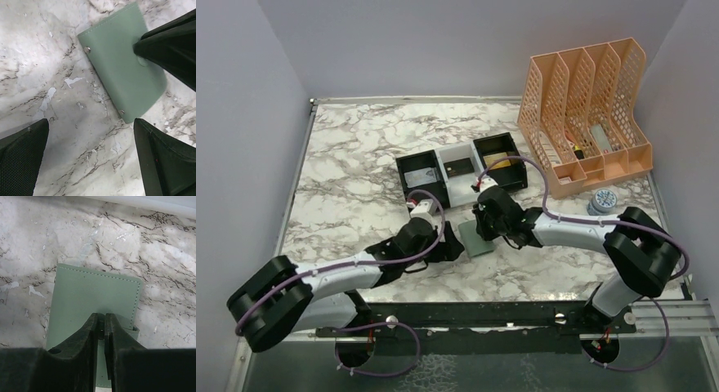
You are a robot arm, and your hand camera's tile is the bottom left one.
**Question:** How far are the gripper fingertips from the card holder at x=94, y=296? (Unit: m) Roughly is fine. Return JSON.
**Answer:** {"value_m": 0.02}

